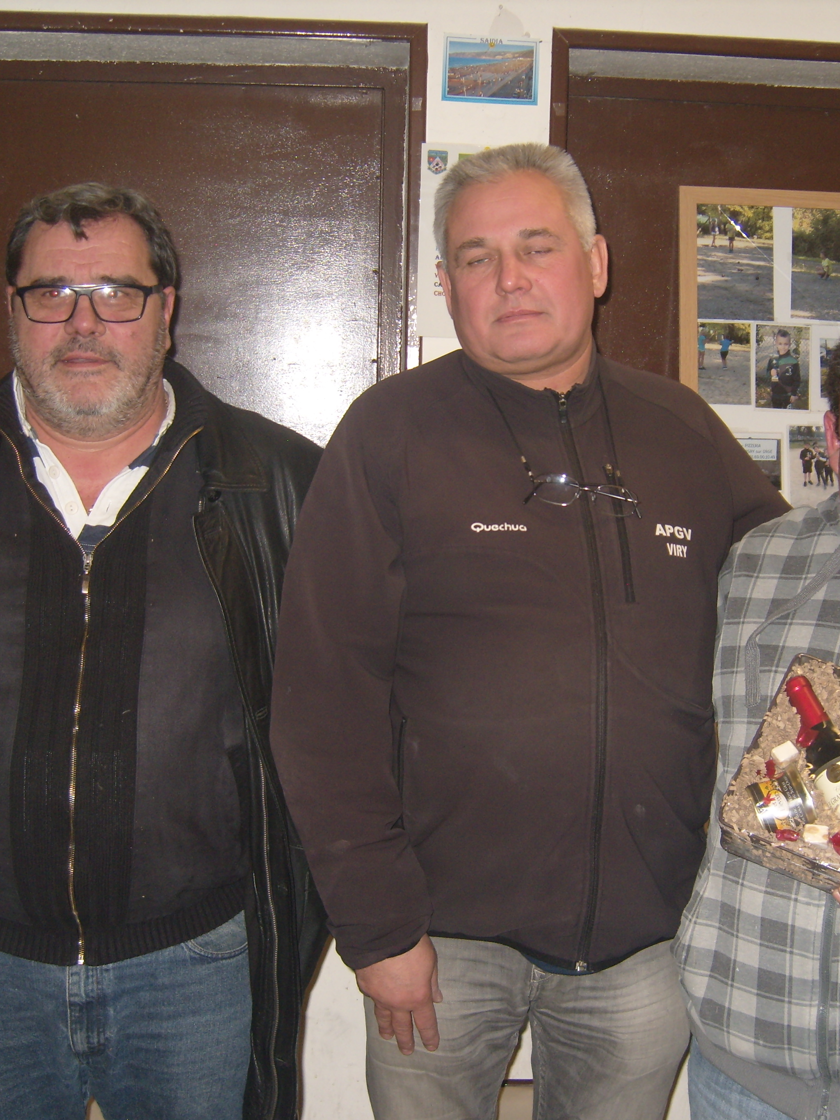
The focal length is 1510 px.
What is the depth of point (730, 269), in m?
2.482
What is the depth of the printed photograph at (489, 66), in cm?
236.0
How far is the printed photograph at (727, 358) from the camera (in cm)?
248.5
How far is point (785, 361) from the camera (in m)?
2.488
